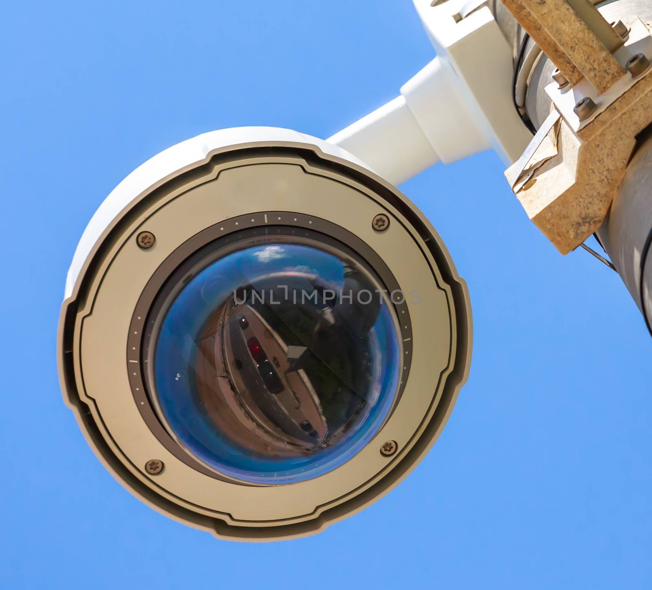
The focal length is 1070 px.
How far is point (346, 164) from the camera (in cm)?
57.5
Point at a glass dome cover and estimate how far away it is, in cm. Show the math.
Location: (274, 357)
Opposite edges: (159, 416), (388, 299)
Apparent span = √((388 - 159)² + (416 - 299)²) = 257 px
Real span ≈ 13.4 cm
Distance from the camera = focal length × real span / apparent span = 1070 × 13.4 / 257 = 55.8 cm
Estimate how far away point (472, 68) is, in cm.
73.8
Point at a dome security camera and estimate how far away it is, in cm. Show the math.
Location: (260, 333)
Opposite edges: (97, 212), (423, 454)
Apparent span = √((423 - 97)² + (454 - 212)²) = 406 px
Real span ≈ 21.5 cm
Distance from the camera = focal length × real span / apparent span = 1070 × 21.5 / 406 = 56.7 cm
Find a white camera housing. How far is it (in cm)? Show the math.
Location: (214, 212)
Opposite edges: (61, 385), (449, 258)
Apparent span = √((449 - 61)² + (385 - 258)²) = 408 px
Real span ≈ 22.1 cm
Distance from the camera = focal length × real span / apparent span = 1070 × 22.1 / 408 = 58.0 cm
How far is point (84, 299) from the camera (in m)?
0.563
